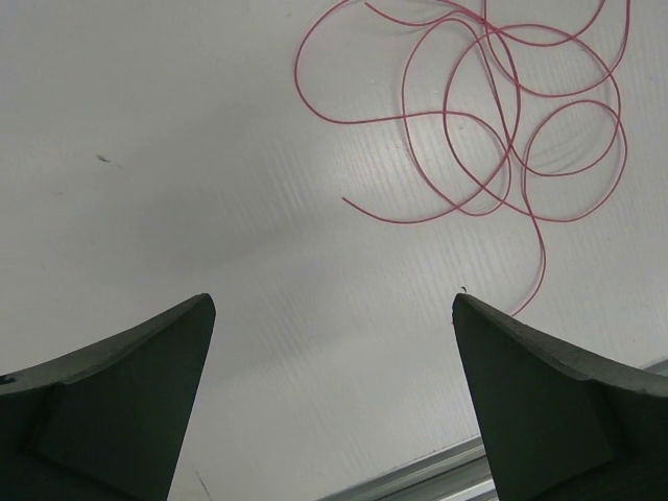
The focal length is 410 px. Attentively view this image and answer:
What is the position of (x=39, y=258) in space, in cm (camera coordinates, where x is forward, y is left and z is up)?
(24.5, 18.0, -0.1)

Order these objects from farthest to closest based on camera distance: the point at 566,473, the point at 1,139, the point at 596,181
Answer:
1. the point at 596,181
2. the point at 1,139
3. the point at 566,473

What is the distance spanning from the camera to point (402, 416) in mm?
290

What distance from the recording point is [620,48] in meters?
0.248

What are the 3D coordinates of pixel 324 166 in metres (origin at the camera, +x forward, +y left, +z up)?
(0.248, 0.008, 0.055)

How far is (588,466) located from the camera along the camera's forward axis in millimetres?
71

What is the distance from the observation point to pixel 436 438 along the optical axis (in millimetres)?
296

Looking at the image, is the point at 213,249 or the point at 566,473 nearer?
the point at 566,473

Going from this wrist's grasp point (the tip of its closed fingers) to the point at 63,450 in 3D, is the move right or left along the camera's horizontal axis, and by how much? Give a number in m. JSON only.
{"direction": "left", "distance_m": 0.045}

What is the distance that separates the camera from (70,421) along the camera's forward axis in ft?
0.232

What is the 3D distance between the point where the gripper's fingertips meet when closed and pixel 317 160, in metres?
0.124

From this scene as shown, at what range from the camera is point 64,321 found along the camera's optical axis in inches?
10.05

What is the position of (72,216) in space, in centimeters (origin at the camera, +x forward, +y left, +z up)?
(24.1, 15.7, 2.4)

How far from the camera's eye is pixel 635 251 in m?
0.277

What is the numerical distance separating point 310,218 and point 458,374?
150 mm

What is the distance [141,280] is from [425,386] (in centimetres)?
20.1

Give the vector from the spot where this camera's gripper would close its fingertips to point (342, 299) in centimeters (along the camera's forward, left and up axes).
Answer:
(11.8, -0.6, -1.0)

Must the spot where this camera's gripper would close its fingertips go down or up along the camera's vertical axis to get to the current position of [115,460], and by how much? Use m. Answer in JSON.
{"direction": "down", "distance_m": 0.025}

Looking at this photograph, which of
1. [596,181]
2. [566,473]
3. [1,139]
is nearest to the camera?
[566,473]

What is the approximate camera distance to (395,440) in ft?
0.963

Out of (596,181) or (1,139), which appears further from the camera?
(596,181)

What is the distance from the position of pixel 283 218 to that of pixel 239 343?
8.8cm

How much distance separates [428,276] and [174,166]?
6.75 inches

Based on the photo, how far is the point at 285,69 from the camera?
234 millimetres

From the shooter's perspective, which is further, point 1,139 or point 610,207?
point 610,207

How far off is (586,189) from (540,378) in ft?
0.739

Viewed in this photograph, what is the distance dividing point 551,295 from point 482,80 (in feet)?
0.490
